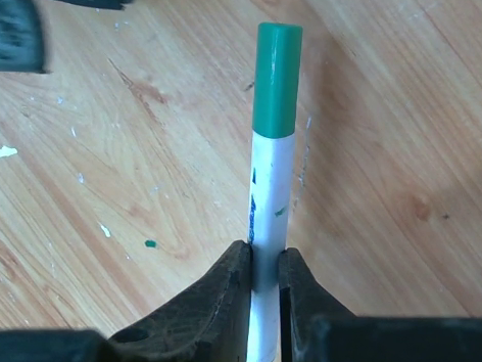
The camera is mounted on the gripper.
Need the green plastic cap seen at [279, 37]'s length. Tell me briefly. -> Measured along its longest side, the green plastic cap seen at [279, 37] is about 3.0 centimetres.
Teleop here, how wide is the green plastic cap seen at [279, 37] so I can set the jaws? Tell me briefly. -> To grasp the green plastic cap seen at [279, 37], the gripper must open about 1.2 centimetres.
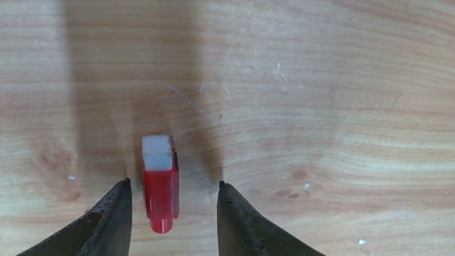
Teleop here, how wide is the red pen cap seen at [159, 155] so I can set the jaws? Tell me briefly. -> To grasp the red pen cap seen at [159, 155], the gripper must open about 1.2 centimetres.
